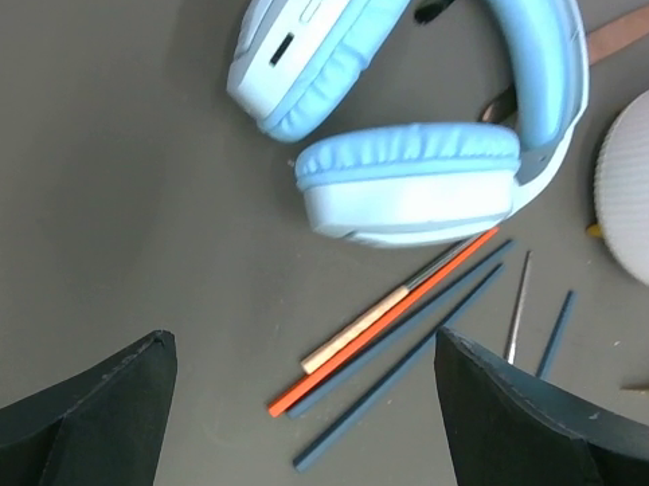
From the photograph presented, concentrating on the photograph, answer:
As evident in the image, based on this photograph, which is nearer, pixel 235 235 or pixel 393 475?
pixel 235 235

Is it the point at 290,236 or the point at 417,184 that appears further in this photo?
the point at 290,236

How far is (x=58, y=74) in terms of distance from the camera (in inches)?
10.37

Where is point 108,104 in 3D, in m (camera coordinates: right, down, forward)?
(-0.113, -0.072, 0.271)

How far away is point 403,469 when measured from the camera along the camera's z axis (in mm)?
330

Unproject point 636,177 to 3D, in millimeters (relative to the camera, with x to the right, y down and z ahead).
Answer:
(191, -40, 331)

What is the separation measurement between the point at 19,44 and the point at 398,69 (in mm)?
210

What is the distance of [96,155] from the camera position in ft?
0.88

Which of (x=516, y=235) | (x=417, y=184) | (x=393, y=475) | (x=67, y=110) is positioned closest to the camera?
(x=417, y=184)

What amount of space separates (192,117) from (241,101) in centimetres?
5.7

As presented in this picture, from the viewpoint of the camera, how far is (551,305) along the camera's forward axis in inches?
14.61

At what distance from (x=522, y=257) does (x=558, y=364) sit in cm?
8.3

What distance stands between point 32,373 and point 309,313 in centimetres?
15.2

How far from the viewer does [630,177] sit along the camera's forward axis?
1.097 ft

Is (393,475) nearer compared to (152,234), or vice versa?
(152,234)

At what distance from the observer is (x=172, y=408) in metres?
0.28

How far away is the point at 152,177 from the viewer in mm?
279

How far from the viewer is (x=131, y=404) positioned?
0.356 ft

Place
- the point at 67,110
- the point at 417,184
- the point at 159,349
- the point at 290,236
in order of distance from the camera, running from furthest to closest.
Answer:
the point at 290,236 > the point at 67,110 > the point at 417,184 > the point at 159,349

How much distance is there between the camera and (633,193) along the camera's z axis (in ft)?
1.09

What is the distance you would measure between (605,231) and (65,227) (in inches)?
13.22

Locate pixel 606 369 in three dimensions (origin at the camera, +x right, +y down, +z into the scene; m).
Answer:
(0.208, 0.094, 0.389)
